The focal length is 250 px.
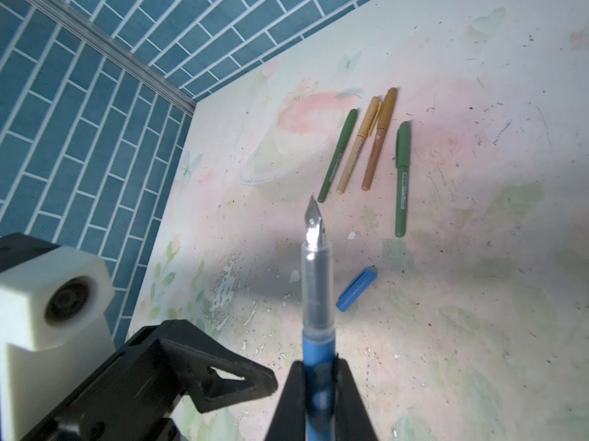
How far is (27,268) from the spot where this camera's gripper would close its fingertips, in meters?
0.108

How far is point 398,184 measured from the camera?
0.934 ft

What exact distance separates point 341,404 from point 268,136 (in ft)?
1.584

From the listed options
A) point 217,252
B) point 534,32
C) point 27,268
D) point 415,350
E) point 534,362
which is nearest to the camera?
point 27,268

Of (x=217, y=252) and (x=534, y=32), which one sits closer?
(x=534, y=32)

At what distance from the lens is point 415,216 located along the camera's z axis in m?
0.272

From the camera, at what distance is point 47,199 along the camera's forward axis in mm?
583

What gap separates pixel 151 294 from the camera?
60.5 cm

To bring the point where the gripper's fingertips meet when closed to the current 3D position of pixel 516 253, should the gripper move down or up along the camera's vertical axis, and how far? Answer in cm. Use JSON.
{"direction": "up", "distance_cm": 2.7}

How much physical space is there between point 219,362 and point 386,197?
0.804 ft

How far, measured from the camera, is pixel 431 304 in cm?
23.4

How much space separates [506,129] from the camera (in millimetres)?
240

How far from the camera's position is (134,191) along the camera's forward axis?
70.7 cm

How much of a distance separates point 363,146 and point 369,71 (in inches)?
4.99

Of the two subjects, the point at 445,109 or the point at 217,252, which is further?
the point at 217,252

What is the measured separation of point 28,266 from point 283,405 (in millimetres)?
100

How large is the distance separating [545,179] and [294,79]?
43.6 centimetres

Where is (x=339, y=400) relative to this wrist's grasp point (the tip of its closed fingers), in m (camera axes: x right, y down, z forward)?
(0.006, -0.005, -0.021)

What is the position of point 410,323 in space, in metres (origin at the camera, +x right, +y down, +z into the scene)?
(0.119, 0.099, 0.241)

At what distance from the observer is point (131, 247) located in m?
0.693

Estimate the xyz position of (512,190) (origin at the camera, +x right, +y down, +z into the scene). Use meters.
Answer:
(0.208, -0.027, 0.220)

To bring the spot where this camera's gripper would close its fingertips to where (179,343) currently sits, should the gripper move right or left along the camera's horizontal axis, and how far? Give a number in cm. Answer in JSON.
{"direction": "left", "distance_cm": 7.5}

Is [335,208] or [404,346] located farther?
[335,208]

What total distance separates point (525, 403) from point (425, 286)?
0.357 ft

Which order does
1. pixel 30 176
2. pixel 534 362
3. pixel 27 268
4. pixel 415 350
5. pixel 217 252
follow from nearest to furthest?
pixel 27 268, pixel 534 362, pixel 415 350, pixel 217 252, pixel 30 176

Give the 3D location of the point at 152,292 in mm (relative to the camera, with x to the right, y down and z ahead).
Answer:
(-327, 159, 606)

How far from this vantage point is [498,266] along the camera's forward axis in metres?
0.209
